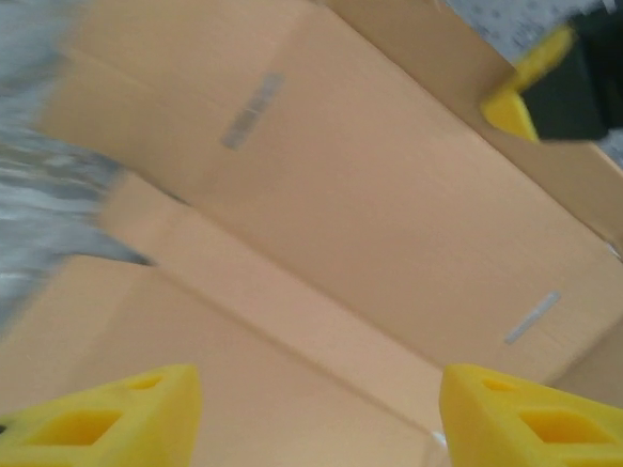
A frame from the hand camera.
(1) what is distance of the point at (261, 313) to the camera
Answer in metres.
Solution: About 0.331 metres
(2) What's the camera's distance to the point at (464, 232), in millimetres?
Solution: About 313 millimetres
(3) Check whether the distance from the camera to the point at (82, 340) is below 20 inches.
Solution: Yes
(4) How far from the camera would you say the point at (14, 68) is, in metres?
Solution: About 0.322 metres
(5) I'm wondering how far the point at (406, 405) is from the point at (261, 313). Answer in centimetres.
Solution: About 14.7 centimetres
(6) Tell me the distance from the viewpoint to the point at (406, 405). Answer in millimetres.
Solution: About 353 millimetres
